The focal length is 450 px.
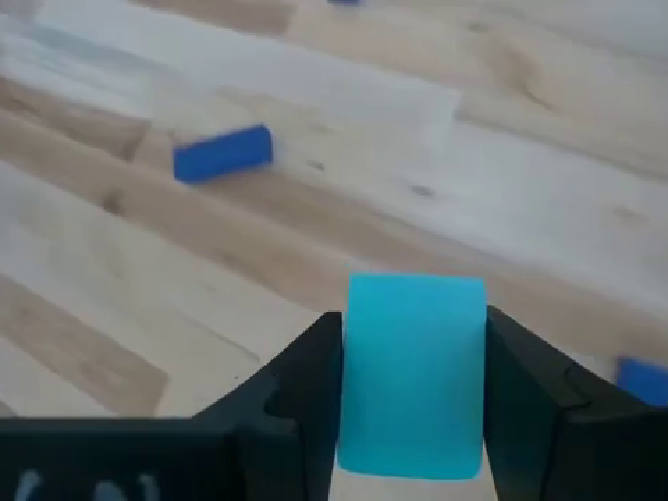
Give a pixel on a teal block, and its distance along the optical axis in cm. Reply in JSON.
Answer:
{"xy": [412, 375], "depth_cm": 9.2}

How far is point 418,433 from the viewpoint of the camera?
0.091m

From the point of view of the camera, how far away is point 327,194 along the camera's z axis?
320 millimetres

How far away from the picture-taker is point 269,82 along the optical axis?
350mm

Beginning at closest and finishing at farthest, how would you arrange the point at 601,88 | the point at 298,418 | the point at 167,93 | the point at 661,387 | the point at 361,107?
the point at 298,418 < the point at 661,387 < the point at 601,88 < the point at 361,107 < the point at 167,93

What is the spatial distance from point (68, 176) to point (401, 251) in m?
0.297

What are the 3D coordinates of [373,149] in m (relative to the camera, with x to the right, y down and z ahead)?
(0.028, -0.070, 0.314)

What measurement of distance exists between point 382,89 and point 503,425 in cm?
28.1

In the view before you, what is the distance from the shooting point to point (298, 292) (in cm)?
31.5

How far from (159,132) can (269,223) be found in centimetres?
13.0

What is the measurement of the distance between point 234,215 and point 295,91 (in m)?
0.103

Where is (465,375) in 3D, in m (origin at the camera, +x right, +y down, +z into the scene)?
(0.027, 0.025, 0.091)

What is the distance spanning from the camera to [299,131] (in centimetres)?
33.4

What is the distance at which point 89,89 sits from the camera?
407mm

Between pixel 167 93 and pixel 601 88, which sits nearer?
pixel 601 88

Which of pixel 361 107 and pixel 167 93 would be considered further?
pixel 167 93

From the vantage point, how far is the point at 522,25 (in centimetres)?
29.4

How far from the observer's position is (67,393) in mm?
363
